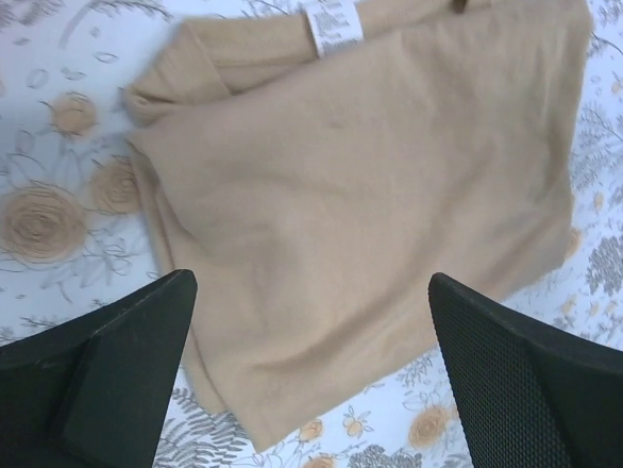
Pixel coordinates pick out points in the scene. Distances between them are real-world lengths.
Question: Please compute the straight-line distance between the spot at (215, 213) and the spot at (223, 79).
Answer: 0.072m

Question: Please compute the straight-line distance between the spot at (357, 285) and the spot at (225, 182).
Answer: 0.116m

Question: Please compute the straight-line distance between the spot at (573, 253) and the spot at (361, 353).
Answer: 0.246m

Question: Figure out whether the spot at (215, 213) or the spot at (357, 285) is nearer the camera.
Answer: The spot at (215, 213)

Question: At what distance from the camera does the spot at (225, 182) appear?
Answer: 0.204m

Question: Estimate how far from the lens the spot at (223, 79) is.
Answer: 0.217m

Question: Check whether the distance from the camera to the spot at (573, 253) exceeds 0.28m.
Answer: Yes

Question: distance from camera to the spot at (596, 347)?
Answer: 0.084m

